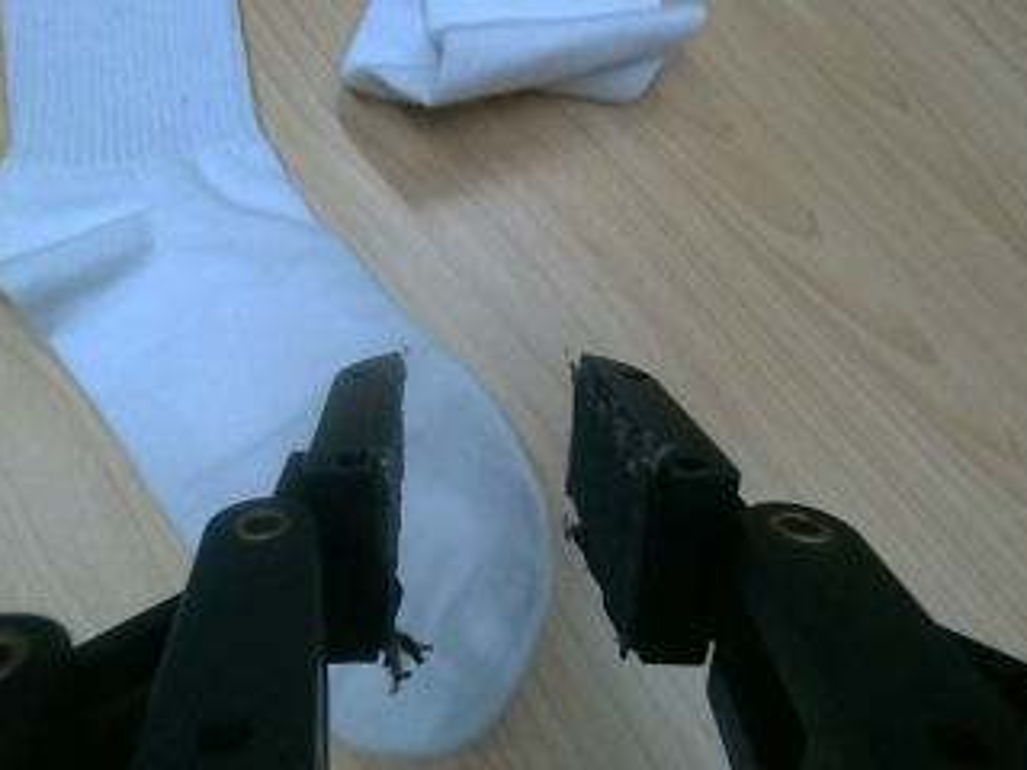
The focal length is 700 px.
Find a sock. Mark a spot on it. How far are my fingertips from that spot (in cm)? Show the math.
Where the fingertips would meet: pixel (474, 425), depth ~ 11.2 cm
Sock: pixel (207, 306), depth ~ 19.0 cm
Ahead = object depth - fingertip depth = 19.0 - 11.2 = 7.8 cm
Right of the fingertips ~ -6.7 cm
Down from the fingertips ~ -2.8 cm
Total distance = sqrt(ahead**2 + right**2 + down**2) = sqrt(7.8**2 + (-6.7)**2 + (-2.8)**2) = 10.7 cm
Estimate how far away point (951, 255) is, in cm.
21.9
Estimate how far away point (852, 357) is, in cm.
20.5
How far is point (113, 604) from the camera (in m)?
0.17
